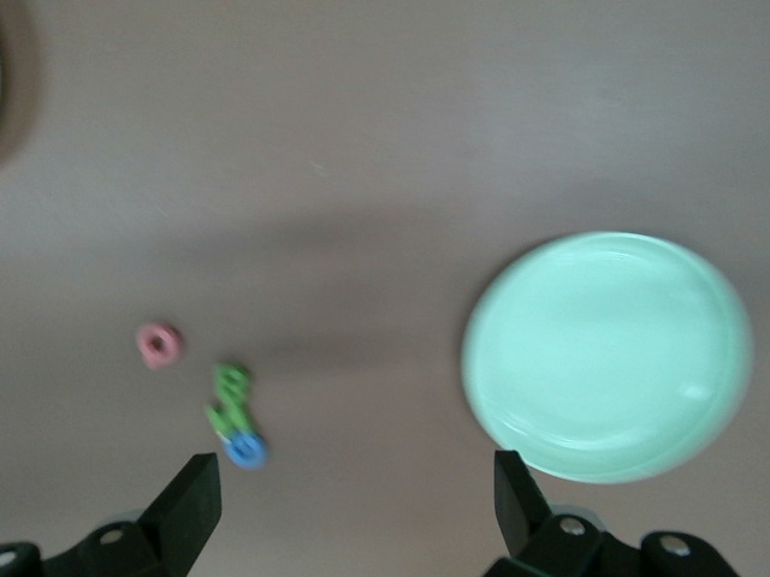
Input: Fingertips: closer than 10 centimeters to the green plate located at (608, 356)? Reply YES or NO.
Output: NO
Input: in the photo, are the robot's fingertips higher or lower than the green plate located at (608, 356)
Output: lower
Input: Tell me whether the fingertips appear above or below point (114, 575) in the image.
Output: above
